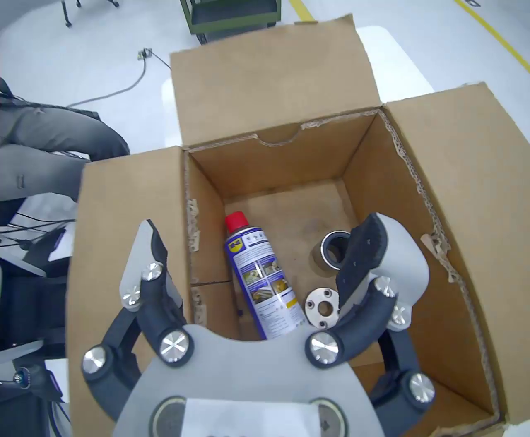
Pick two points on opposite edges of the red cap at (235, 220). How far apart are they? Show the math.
Actual size ~ 3.2 cm
Endpoints: (226, 225), (245, 216)
Apparent size = sqrt((245 - 226)**2 + (225 - 216)**2) = 21 px
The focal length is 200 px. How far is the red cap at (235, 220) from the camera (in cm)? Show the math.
Depth = focal length * actual size / apparent size = 200 * 3.2 / 21 = 30.5 cm
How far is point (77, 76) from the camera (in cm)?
141.5
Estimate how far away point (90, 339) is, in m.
0.167
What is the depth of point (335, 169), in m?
0.332
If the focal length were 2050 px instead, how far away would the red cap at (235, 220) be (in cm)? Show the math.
Depth = focal length * actual size / apparent size = 2050 * 3.2 / 21 = 312.4 cm
